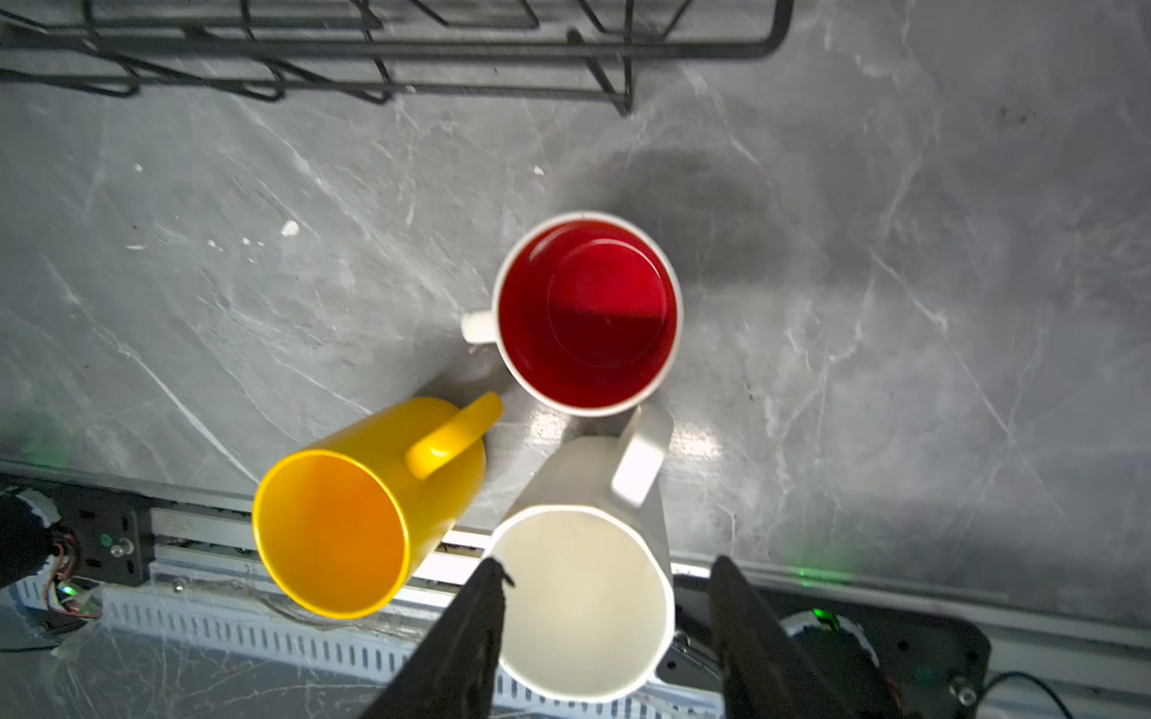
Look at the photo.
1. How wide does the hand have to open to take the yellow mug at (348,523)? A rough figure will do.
approximately 7cm
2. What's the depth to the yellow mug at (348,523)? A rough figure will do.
approximately 23cm
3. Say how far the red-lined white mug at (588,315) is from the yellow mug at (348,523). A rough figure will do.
approximately 18cm
